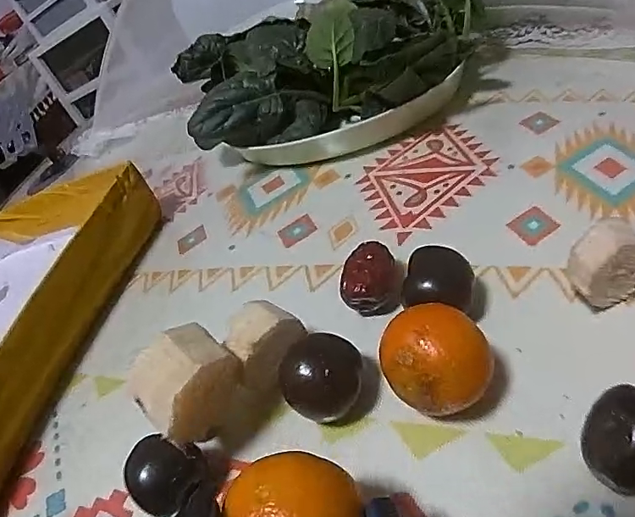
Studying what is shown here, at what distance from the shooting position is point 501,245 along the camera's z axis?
0.201 m

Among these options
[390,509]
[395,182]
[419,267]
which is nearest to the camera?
[390,509]

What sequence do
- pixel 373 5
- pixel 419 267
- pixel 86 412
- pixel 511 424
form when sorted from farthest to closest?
1. pixel 373 5
2. pixel 86 412
3. pixel 419 267
4. pixel 511 424

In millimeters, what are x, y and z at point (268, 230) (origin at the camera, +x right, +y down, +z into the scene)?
(-25, -15, 271)

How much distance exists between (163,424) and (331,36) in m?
0.236

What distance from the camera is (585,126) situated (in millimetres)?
244

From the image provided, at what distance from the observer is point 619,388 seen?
11.7 cm

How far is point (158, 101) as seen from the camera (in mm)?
511

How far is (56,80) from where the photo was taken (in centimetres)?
150.4

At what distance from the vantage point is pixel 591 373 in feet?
0.474

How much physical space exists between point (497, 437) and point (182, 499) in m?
0.103

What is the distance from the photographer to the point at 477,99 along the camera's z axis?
30.0cm

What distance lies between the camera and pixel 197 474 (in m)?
0.158

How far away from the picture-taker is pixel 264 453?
0.167m

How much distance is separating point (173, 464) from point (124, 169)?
0.209m

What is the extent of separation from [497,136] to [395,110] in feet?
0.182

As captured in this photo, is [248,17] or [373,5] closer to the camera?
[373,5]

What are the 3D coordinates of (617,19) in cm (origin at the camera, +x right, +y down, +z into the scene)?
(20.2, -17.6, 28.8)

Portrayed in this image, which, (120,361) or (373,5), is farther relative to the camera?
(373,5)

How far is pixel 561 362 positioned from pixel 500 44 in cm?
27.3

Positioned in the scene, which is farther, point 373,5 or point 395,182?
point 373,5

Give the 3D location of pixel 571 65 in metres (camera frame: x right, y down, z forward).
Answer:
(0.165, -0.136, 0.300)

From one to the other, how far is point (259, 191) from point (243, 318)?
14.3 centimetres
